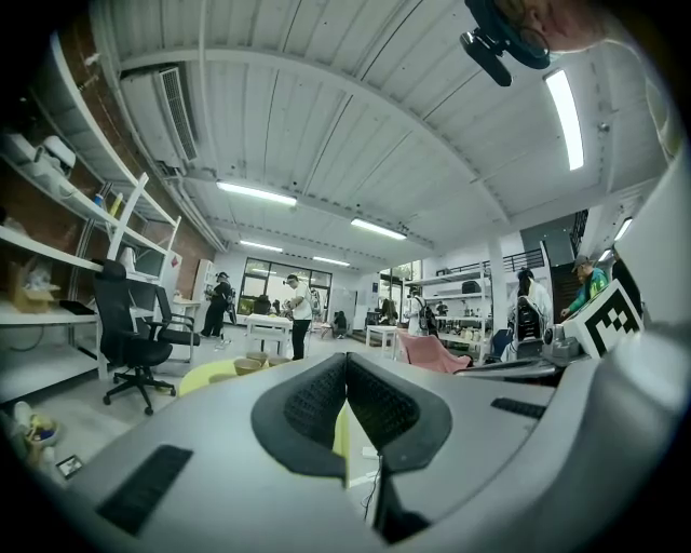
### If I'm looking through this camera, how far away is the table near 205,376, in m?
Roughly 0.43 metres

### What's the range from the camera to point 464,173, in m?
Roughly 1.61 metres

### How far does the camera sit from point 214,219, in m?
Roughly 3.54 metres

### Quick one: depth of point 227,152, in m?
Roughly 1.72 metres

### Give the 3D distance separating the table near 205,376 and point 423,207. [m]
Roughly 3.41 metres

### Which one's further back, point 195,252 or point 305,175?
Point 195,252

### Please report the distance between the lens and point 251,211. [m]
Roughly 3.27 metres

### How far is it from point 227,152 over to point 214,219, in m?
Roughly 2.56 metres

